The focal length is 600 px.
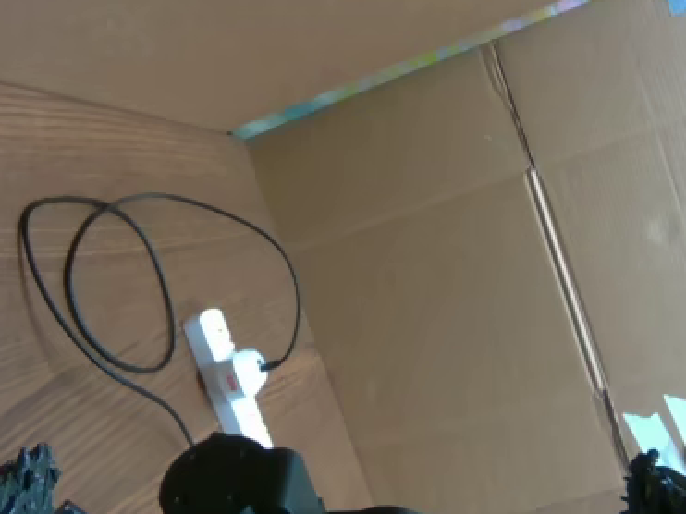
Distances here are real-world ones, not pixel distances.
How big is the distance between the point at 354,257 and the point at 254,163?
0.803 feet

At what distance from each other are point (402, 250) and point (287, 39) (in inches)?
17.71

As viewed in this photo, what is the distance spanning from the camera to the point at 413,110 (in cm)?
100.7

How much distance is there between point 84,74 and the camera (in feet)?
1.91

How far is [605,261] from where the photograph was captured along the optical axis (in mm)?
960

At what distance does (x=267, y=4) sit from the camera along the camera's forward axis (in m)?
0.58

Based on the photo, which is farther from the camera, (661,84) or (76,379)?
(661,84)

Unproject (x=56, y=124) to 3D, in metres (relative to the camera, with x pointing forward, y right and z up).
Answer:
(0.583, -0.276, 0.127)

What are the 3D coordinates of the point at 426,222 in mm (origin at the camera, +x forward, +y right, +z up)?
(1019, 141, 57)

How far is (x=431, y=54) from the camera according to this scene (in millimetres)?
973

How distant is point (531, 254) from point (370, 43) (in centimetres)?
43.1

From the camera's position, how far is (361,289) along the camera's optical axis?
105.5 centimetres

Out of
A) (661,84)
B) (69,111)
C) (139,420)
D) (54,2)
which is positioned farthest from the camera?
(661,84)

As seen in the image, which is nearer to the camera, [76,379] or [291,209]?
[76,379]

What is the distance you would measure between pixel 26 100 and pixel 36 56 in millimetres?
58

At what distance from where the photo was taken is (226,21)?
586mm

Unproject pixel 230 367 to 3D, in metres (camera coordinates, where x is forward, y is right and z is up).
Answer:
(0.657, -0.123, -0.121)

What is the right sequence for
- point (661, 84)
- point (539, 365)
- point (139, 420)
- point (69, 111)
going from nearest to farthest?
point (139, 420) < point (69, 111) < point (661, 84) < point (539, 365)

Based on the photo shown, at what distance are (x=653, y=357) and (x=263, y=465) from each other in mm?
855

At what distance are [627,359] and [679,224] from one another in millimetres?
229

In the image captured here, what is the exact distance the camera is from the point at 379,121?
3.349 feet

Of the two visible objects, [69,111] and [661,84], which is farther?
[661,84]

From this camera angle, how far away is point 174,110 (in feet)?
2.56
